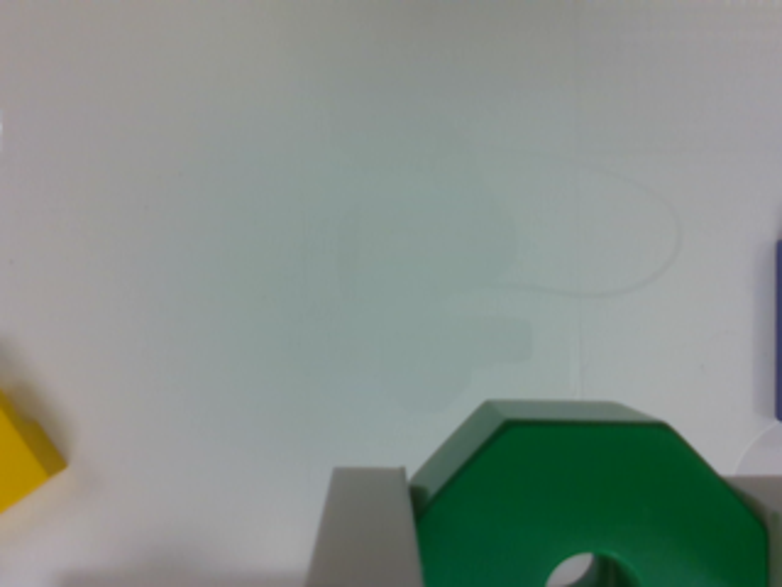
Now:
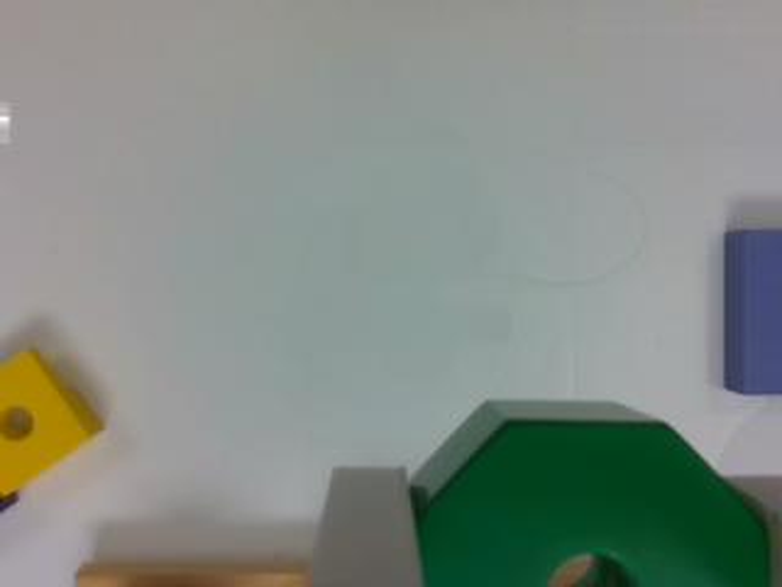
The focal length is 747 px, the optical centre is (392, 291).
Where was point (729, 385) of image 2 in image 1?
[780, 415]
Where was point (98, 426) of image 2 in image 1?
[61, 464]
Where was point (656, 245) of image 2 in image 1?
[697, 256]
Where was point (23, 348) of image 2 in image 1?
out of view
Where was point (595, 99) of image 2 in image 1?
[627, 90]
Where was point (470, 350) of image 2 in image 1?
[485, 376]
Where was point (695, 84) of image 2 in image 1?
[740, 74]
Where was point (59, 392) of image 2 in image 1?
[15, 425]
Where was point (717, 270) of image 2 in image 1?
[766, 284]
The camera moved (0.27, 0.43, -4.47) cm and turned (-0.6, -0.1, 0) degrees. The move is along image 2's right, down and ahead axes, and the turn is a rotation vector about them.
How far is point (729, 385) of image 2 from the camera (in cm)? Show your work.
Same point in image 1: (780, 415)
Lens distortion: small
With the camera's turn undone = (780, 415) rotated by (0.6, 0.1, 0) degrees = (781, 407)
Disparity in x = 781 - 729 = 52 px
Pixels from centre = 781 - 392 = 389 px
Depth = (focal length · move right - pixels from centre · move ahead) / disparity = (747 · 0.27 - 389 · (-4.47)) / 52 = (201.69 - (-1738.83)) / 52 = 1940.52 / 52 = 37.3 cm
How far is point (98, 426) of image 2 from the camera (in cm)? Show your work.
Same point in image 1: (61, 464)
Lens distortion: small
With the camera's turn undone = (61, 464) rotated by (0.6, 0.1, 0) degrees = (63, 456)
Disparity in x = 63 - 98 = -35 px
Pixels from centre = 63 - 392 = -329 px
Depth = (focal length · move right - pixels from centre · move ahead) / disparity = (747 · 0.27 - (-329) · (-4.47)) / (-35) = (201.69 - 1470.63) / (-35) = -1268.94 / (-35) = 36.3 cm
